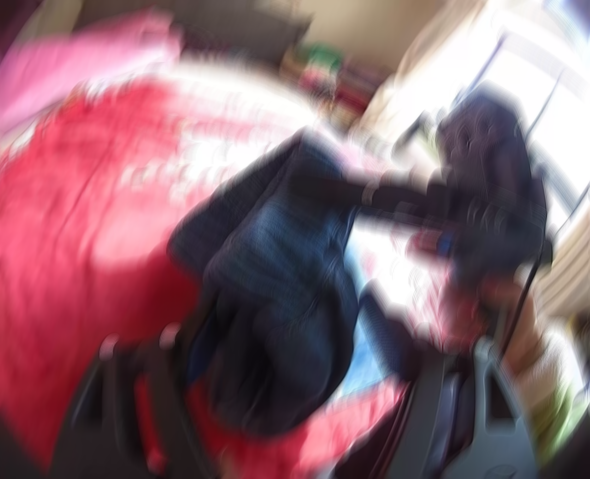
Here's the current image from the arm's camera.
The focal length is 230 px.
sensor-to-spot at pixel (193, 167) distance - 280 millimetres
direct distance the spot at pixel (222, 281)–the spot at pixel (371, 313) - 69 millimetres
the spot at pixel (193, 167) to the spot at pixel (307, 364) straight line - 283 millimetres
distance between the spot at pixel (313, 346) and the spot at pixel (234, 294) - 38 millimetres
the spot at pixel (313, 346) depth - 84 millimetres
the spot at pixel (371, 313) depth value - 99 millimetres
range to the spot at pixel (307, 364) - 83 millimetres
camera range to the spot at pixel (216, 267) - 82 millimetres
